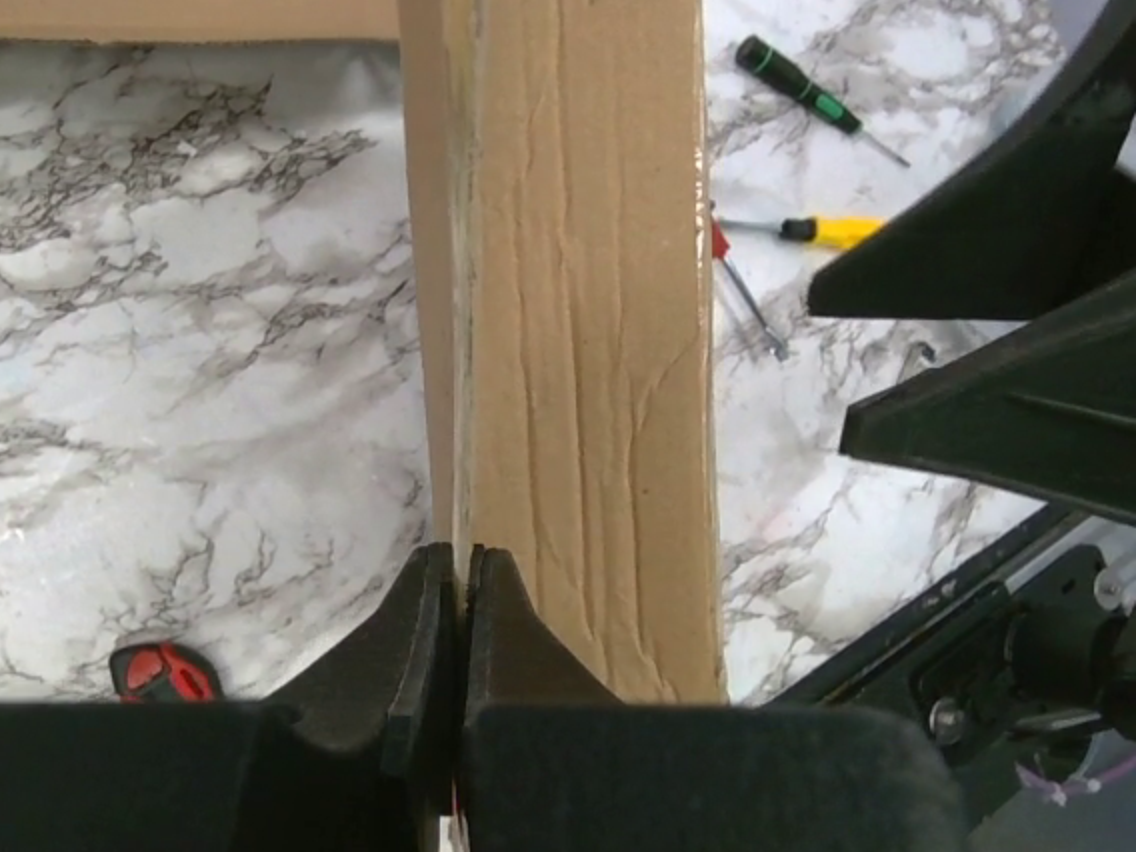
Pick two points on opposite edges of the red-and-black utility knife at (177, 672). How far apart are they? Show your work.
True size ≈ 4.2 cm
Opposite edges: (111, 672), (215, 672)
Apparent size = 215 - 111 = 104 px
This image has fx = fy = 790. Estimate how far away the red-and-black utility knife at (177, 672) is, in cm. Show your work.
Depth = focal length · true size / apparent size = 790 · 4.2 / 104 = 31.9 cm
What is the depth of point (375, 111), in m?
0.403
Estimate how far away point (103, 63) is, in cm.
35.8
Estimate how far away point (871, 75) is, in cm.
52.6
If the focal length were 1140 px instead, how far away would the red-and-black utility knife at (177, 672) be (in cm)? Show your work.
Depth = focal length · true size / apparent size = 1140 · 4.2 / 104 = 46.0 cm
